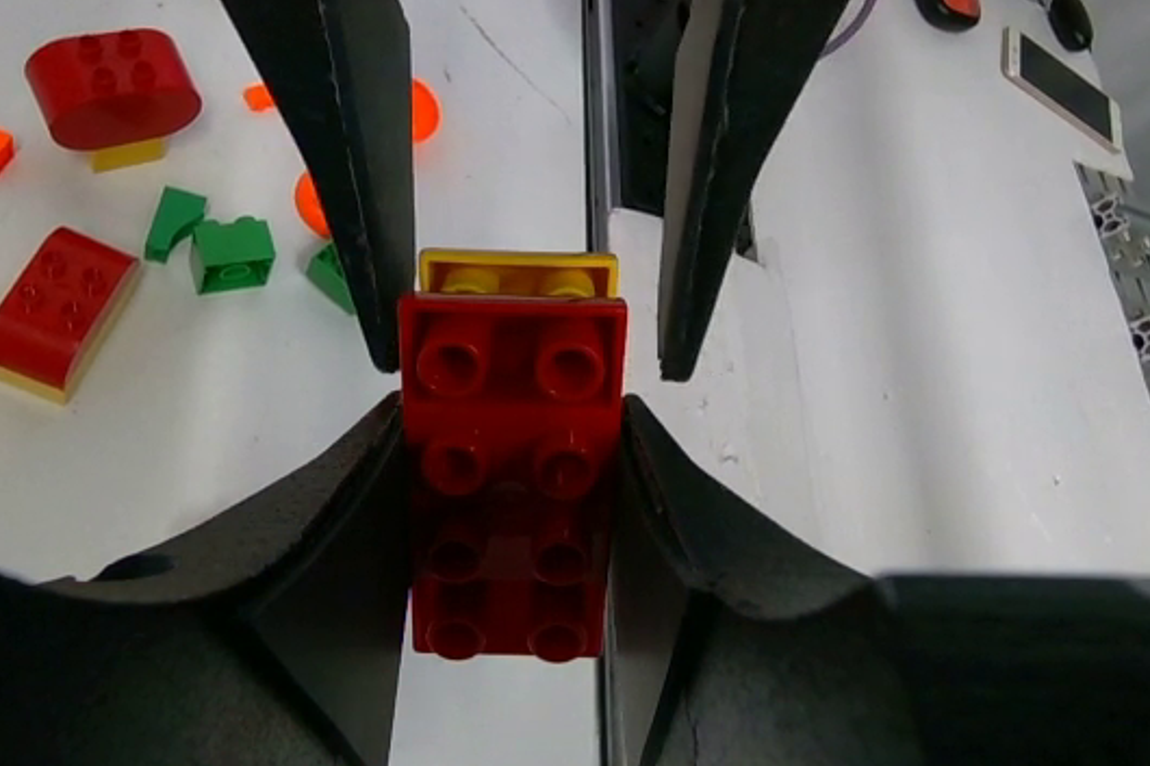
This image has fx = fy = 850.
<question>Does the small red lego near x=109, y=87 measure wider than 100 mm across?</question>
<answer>nope</answer>
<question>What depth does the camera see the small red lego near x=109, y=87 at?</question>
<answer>34.8 cm</answer>
